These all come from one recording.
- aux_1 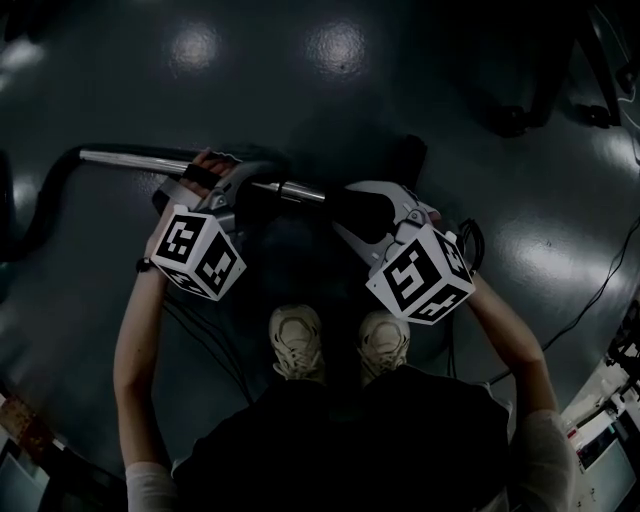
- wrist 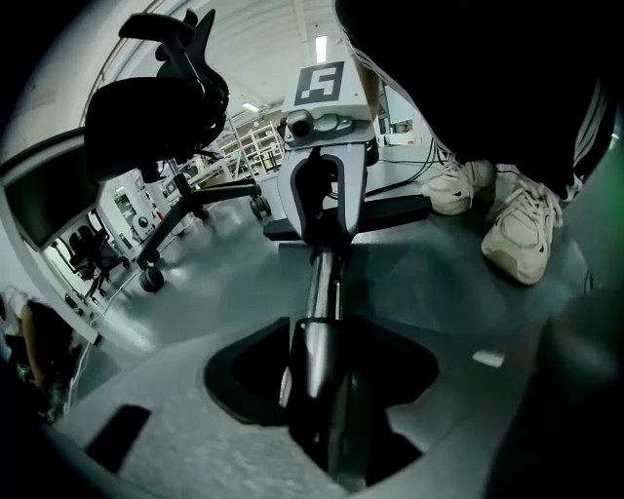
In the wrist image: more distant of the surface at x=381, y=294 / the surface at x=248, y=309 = The surface at x=248, y=309.
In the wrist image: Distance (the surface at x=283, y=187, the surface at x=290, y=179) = 1.4 cm.
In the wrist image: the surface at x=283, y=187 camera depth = 18.4 cm.
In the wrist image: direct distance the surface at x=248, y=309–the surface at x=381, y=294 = 17.5 cm.
